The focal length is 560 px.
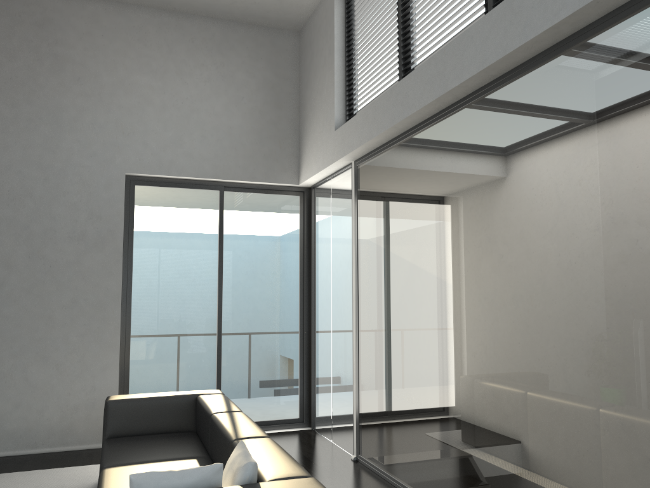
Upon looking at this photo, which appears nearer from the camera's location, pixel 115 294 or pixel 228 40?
pixel 115 294

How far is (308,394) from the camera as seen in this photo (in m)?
6.28

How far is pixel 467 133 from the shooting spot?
353cm

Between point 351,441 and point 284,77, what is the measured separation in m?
3.98

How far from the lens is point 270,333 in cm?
623

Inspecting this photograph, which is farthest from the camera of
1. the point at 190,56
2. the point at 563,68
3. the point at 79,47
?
the point at 190,56

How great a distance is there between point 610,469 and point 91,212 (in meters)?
4.93

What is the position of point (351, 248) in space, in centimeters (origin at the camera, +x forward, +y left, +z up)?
(528, -25, -4)

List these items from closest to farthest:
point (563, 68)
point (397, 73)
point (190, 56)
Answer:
1. point (563, 68)
2. point (397, 73)
3. point (190, 56)

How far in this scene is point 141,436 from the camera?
4.29 m

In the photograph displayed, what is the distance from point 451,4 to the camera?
3.72 m

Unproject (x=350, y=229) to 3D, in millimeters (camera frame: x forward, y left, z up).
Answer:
(5313, -243, 141)

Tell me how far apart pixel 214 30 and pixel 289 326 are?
337 cm

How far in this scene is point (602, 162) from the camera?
2531 millimetres

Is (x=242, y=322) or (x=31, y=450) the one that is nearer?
(x=31, y=450)

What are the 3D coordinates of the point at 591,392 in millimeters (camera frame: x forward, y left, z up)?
(2546, -1207, -670)

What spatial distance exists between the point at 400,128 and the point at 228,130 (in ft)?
8.32

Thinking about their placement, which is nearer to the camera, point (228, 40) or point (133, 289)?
point (133, 289)

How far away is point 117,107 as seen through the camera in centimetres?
577

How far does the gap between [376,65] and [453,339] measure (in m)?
2.48

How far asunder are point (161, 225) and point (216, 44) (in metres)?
2.09

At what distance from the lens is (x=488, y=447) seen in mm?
3239

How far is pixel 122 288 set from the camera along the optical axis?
5725mm
